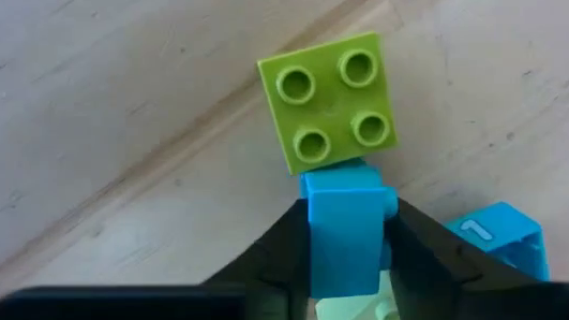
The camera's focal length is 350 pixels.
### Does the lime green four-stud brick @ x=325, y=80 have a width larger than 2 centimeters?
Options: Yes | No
Yes

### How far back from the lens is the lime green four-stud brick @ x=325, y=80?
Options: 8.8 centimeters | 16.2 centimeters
8.8 centimeters

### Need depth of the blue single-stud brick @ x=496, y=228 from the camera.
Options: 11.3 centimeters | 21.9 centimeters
11.3 centimeters

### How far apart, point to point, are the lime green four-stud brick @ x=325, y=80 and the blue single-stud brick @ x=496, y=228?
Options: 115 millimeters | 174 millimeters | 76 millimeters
76 millimeters

